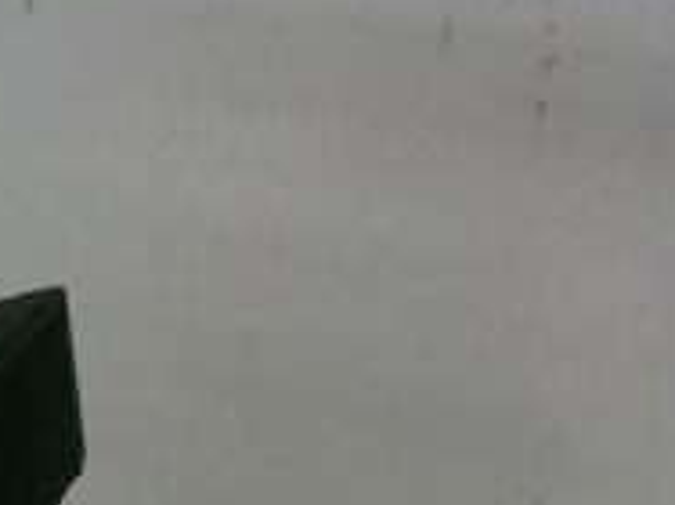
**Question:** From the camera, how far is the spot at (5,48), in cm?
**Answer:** 24.3

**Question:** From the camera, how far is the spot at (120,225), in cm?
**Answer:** 23.8

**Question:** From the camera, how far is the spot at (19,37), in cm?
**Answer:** 24.1

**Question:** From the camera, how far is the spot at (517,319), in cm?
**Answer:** 20.8

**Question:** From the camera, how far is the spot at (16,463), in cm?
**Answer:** 8.0

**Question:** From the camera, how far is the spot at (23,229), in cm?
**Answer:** 24.7

